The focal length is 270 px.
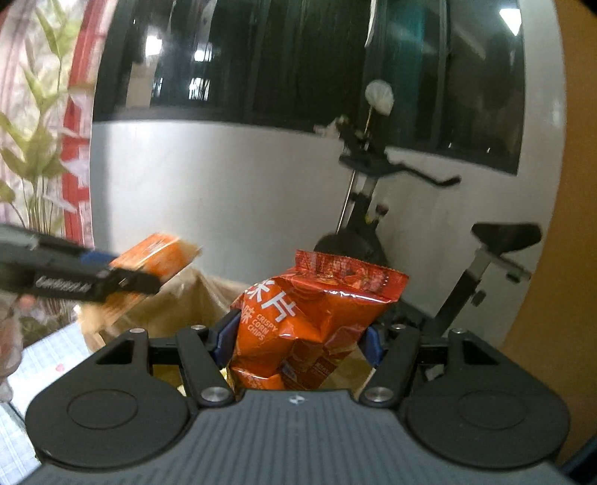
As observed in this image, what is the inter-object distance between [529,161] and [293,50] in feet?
4.117

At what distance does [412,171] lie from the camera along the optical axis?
3.723ft

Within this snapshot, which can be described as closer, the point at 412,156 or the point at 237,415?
the point at 237,415

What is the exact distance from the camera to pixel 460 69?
0.975 meters

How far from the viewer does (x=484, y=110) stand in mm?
895

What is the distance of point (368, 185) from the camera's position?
1.106 metres

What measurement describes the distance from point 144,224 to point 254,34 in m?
1.081

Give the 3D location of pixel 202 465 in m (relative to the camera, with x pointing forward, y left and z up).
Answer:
(0.034, 0.016, -0.038)

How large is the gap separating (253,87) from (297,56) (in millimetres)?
322

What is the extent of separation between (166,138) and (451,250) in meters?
1.279

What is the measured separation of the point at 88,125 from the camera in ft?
1.896

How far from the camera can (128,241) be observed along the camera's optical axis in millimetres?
1049

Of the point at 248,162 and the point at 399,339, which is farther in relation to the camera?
the point at 248,162

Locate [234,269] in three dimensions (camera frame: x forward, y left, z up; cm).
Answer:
(136.8, 32.1, -12.3)

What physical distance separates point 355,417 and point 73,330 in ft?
2.228

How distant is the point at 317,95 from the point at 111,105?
3.498 ft

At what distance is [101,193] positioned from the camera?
3.028 ft

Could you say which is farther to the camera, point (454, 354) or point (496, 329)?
point (496, 329)

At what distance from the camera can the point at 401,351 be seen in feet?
0.248

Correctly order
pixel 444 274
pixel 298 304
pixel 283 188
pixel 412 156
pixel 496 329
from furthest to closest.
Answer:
pixel 283 188 > pixel 412 156 > pixel 444 274 > pixel 496 329 > pixel 298 304

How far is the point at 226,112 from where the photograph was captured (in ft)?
3.914

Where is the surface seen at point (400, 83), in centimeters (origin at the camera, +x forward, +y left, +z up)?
(137.2, -60.9, 96.2)

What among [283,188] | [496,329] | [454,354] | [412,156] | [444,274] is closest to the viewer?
[454,354]
